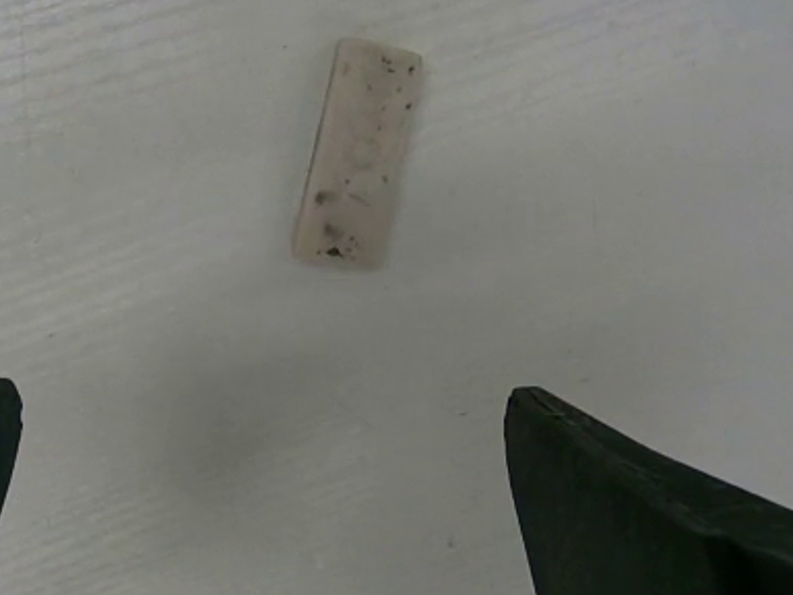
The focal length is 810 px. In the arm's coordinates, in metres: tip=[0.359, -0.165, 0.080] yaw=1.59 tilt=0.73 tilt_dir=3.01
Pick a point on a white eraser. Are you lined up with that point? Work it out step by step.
White eraser: pixel (343, 224)
Where the gripper would land if lowered straight down: (233, 336)
Offset right in the image: about 0.027 m
Offset up in the image: about 0.029 m
Image right, in the arm's axes = (cos(yaw), sin(yaw)) = (cos(1.59), sin(1.59)) = (-0.019, 1.000)
Image up, in the arm's axes = (-sin(yaw), cos(yaw)) = (-1.000, -0.019)
Move = offset right * image right + offset up * image up = 0.027 * (-0.019, 1.000) + 0.029 * (-1.000, -0.019) = (-0.030, 0.026) m
New position = tip + move = (0.359, -0.165) + (-0.030, 0.026) = (0.329, -0.139) m
Distance to move = sqrt((-0.030)^2 + 0.026^2) = 0.040 m
Lined up (within 0.02 m)? 0.040 >= 0.02, so no
